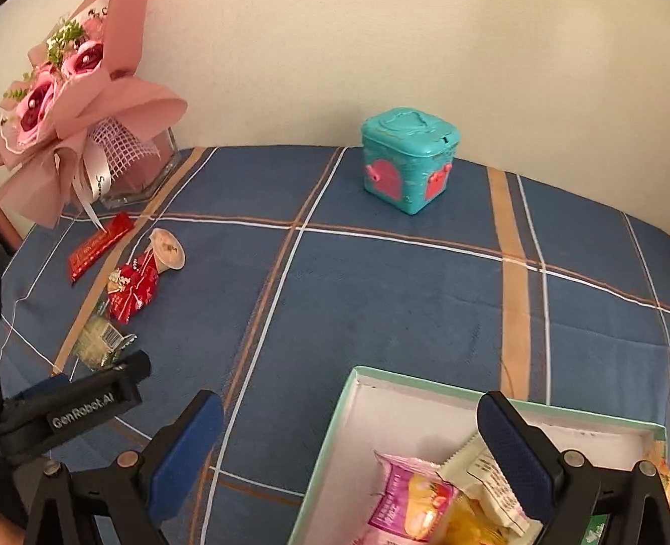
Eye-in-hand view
<question>The mint-edged white box at pixel (575, 413) is less than 8 cm from camera, true? Return a boolean.</question>
<answer>False</answer>
<question>What distance separates the teal toy box at pixel (407, 157) from the camera? Answer in a sentence.</question>
<answer>In this image, the depth of the teal toy box at pixel (407, 157) is roughly 25.6 cm.</answer>
<question>From where the camera stands, is the spot at pixel (269, 116) or the blue plaid cloth at pixel (399, 287) closer? Answer in a sentence.</question>
<answer>Between the spot at pixel (269, 116) and the blue plaid cloth at pixel (399, 287), the one that comes first in depth is the blue plaid cloth at pixel (399, 287).</answer>
<question>Which is at a greater distance from the camera, the spot at pixel (526, 522) or the spot at pixel (260, 67)? Answer in a sentence.</question>
<answer>Of the spot at pixel (526, 522) and the spot at pixel (260, 67), the camera is farther from the spot at pixel (260, 67).</answer>
<question>depth of the spot at pixel (145, 300)
Answer in a sentence.</question>
<answer>Seen from the camera, the spot at pixel (145, 300) lies at a depth of 24.9 cm.</answer>
<question>Between the spot at pixel (466, 534) and the spot at pixel (379, 221), which is further from where the shot was taken? Answer in a sentence.</question>
<answer>As for the spot at pixel (379, 221) and the spot at pixel (466, 534), the farther away is the spot at pixel (379, 221).</answer>
